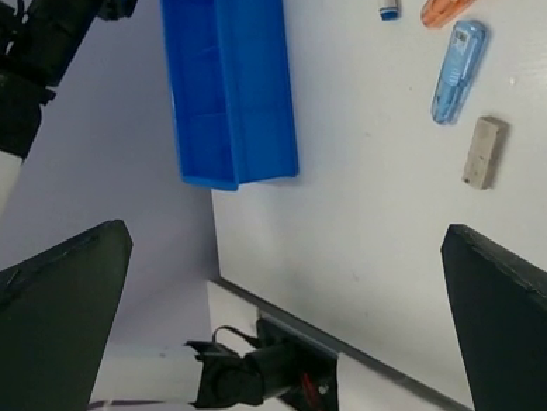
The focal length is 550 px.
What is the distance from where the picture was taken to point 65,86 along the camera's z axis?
853 mm

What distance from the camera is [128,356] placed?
620 mm

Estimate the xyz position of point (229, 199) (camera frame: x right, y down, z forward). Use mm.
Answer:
(-67, -11, 871)

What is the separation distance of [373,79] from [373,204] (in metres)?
0.125

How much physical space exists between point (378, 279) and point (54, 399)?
47.8 centimetres

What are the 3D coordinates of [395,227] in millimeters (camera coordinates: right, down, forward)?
(118, 21, 527)

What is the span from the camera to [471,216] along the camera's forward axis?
0.439 m

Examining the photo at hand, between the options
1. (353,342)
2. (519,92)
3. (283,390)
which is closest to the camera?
(519,92)

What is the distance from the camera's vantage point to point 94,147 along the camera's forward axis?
0.883 meters

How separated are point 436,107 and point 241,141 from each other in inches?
9.88

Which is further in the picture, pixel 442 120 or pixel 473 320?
pixel 442 120

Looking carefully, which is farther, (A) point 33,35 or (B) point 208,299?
(B) point 208,299

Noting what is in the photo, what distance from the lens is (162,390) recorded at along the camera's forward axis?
2.081 ft

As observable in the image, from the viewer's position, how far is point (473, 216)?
0.439m

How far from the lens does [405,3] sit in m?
0.462

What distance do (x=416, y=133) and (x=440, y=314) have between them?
6.44 inches

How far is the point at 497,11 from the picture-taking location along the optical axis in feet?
1.253

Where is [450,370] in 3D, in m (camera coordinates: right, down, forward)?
(0.159, 0.147, 0.496)

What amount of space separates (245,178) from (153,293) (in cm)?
40.3

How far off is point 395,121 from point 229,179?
321mm

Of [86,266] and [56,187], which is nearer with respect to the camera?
[86,266]

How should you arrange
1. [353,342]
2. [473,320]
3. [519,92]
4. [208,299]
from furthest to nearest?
[208,299], [353,342], [519,92], [473,320]

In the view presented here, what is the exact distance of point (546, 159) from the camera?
37.0 centimetres
